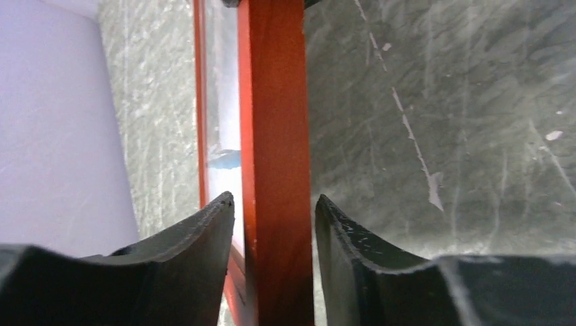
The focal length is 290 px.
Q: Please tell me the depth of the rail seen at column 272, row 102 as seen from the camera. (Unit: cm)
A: About 9.9 centimetres
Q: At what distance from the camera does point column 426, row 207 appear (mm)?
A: About 247 millimetres
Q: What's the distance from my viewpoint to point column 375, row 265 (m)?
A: About 0.063 metres
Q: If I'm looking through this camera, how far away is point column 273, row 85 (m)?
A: About 0.099 metres
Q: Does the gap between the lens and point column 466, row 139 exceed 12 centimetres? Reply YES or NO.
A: YES
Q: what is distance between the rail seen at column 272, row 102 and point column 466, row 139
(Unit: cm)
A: About 19.5 centimetres
